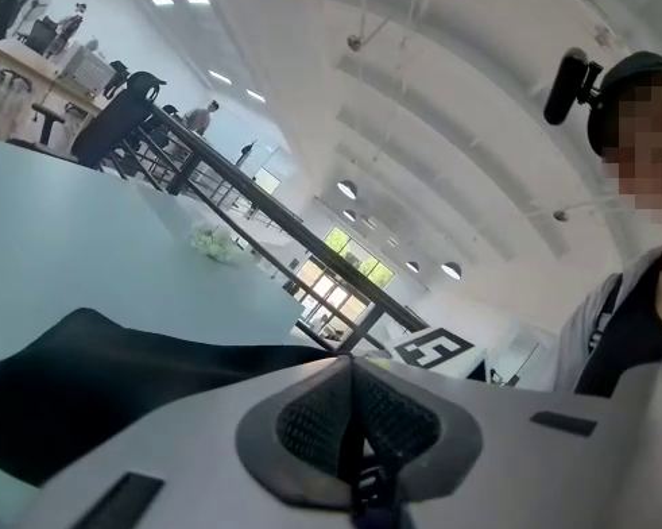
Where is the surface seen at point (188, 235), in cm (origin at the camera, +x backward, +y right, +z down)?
(-59.6, -46.9, -9.2)

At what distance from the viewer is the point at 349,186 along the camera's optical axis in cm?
433.2

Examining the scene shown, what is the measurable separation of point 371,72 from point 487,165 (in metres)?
2.457

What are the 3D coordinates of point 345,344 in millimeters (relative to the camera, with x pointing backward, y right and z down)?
(-1013, 73, 418)

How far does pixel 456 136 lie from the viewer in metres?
2.486

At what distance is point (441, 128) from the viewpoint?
256.2 centimetres

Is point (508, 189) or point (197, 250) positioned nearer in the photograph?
point (197, 250)

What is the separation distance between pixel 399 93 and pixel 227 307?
12.582ft

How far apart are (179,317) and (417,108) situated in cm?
383.1

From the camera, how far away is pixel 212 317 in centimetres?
41.1

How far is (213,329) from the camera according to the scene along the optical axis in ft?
1.262

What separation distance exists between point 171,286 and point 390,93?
3981 millimetres

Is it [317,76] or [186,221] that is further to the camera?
[317,76]

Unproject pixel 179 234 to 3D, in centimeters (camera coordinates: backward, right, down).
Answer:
(-58.7, -49.6, -9.7)

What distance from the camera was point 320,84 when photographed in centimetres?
301.1

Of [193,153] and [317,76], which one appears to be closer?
[193,153]

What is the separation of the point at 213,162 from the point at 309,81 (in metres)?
3.142

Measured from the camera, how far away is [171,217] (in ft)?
2.046

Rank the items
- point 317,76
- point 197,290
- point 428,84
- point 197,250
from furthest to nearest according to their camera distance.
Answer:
point 317,76 > point 428,84 > point 197,250 > point 197,290

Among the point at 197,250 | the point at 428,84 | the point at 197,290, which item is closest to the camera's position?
the point at 197,290

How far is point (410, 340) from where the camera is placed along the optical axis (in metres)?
0.184

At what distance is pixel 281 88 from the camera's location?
8.525ft

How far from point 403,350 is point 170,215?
835 millimetres
